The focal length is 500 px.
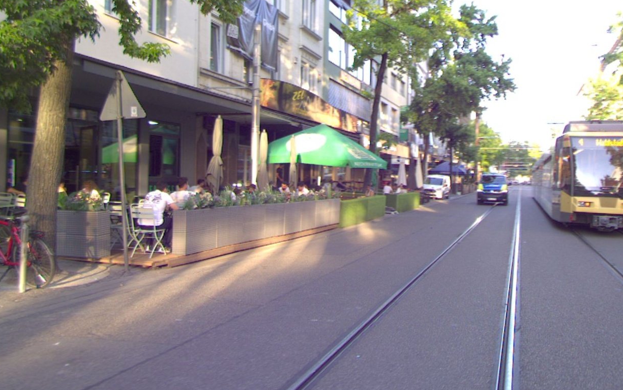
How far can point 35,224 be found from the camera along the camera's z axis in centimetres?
758

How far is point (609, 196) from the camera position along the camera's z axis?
519 inches

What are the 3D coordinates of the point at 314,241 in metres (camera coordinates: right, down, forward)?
(0.08, 1.00, 11.48)

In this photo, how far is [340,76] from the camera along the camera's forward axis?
30.6 metres

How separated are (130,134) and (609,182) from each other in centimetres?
1410

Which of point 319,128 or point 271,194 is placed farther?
point 319,128

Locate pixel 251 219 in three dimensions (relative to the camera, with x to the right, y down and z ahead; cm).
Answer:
(-129, 50, 1118)

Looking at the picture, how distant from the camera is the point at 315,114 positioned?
72.2 ft

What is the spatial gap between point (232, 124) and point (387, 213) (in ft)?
22.9

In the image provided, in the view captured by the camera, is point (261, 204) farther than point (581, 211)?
No

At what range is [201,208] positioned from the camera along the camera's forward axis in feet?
31.2

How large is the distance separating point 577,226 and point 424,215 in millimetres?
5436

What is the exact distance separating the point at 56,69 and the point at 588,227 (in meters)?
14.1

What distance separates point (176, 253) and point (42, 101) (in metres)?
3.05

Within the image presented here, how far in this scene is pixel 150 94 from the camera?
600 inches

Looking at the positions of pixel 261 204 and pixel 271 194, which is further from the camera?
pixel 271 194

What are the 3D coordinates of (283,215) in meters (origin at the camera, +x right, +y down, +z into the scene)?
(-0.68, 0.48, 12.54)

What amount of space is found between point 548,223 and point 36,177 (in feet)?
46.9

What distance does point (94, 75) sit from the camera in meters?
12.2

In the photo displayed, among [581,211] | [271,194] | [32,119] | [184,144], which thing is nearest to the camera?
[32,119]

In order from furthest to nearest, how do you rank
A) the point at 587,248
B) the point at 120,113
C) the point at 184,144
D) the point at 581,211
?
1. the point at 184,144
2. the point at 581,211
3. the point at 587,248
4. the point at 120,113

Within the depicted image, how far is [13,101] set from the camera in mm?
7764

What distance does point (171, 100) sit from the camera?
53.4 ft
